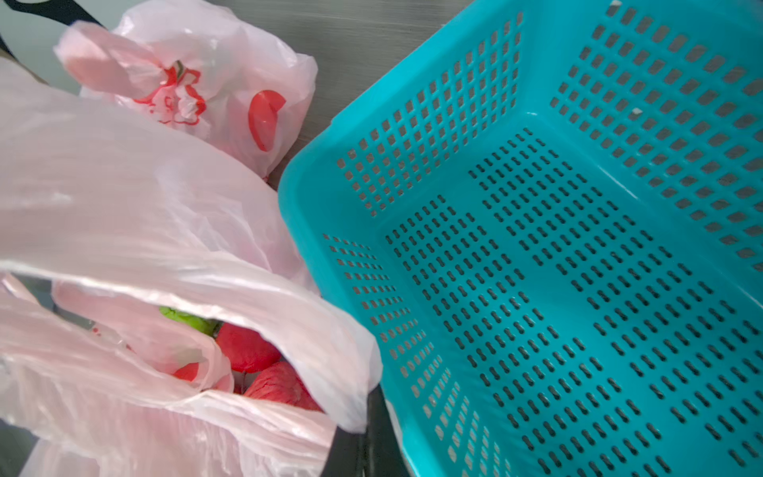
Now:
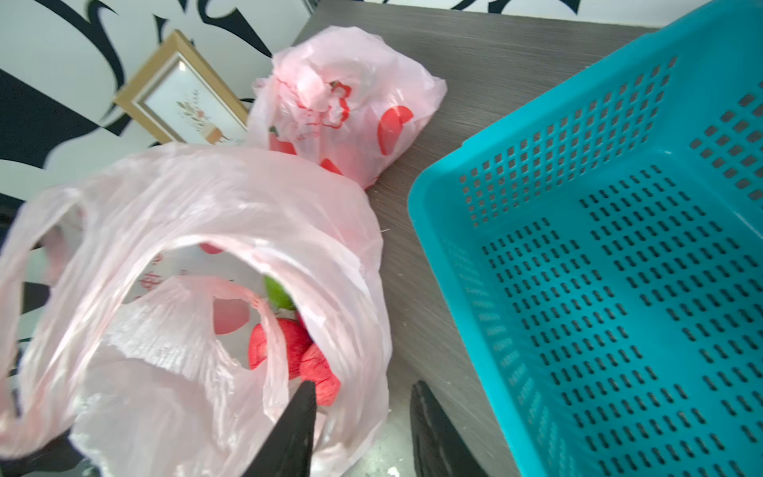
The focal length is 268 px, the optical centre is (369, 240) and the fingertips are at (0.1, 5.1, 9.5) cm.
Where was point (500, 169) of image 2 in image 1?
[380, 147]
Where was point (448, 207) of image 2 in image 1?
[334, 198]
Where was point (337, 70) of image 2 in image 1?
[171, 49]
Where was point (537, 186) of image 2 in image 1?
[425, 162]
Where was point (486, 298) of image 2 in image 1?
[390, 291]
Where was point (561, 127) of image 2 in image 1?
[432, 94]
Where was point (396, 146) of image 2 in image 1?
[276, 139]
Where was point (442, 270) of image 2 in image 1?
[323, 274]
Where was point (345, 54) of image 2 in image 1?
[173, 26]
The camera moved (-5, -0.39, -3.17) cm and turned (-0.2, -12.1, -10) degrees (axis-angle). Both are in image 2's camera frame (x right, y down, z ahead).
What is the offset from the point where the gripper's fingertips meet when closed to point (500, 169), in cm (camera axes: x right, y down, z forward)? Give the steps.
In image 1: (380, 147)
Lens distortion: small
Corrected for the turn = (380, 147) rotated by (0.2, 12.1, 10) degrees = (455, 151)
Disparity in x = 455 − 500 = -45 px
Pixels from centre = 455 − 369 = 86 px
Depth = (focal length × move right − pixels from centre × move ahead) / disparity = (268 × (-5) − 86 × (-3.17)) / (-45) = (-1340 − (-272.62)) / (-45) = -1067.38 / (-45) = 23.7 cm
Right of the camera ≈ 11.7 cm
Down from the camera ≈ -5.9 cm
From the fingertips = (right, down, depth) − fingertips = (11.7, -5.9, 23.7) − (0.1, 5.1, 9.5) = (11.6, -11.0, 14.2) cm
If I closed now, would that point be between the fingertips? no
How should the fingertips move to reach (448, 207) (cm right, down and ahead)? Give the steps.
In image 1: (334, 198)
Lens distortion: small
Corrected for the turn = (334, 198) rotated by (0.2, 12.1, 10) degrees = (398, 197)
Disparity in x = 398 − 448 = -50 px
Pixels from centre = 398 − 369 = 29 px
Depth = (focal length × move right − pixels from centre × move ahead) / disparity = (268 × (-5) − 29 × (-3.17)) / (-50) = (-1340 − (-91.93)) / (-50) = -1248.07 / (-50) = 25.0 cm
Right of the camera ≈ 7.4 cm
Down from the camera ≈ -2.9 cm
From the fingertips = (right, down, depth) − fingertips = (7.4, -2.9, 25.0) − (0.1, 5.1, 9.5) = (7.3, -8.0, 15.5) cm
If I closed now, would that point be between the fingertips? no
